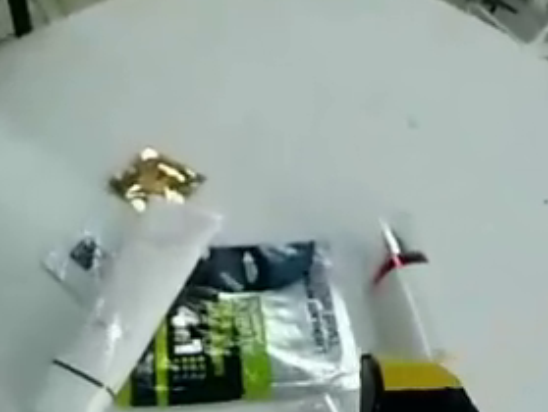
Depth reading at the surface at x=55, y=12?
191 centimeters
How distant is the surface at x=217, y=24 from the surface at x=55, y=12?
194 centimeters
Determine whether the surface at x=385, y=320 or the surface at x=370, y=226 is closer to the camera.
the surface at x=385, y=320
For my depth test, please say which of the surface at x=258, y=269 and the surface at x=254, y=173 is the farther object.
the surface at x=254, y=173
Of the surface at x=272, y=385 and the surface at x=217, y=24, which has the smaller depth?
the surface at x=272, y=385
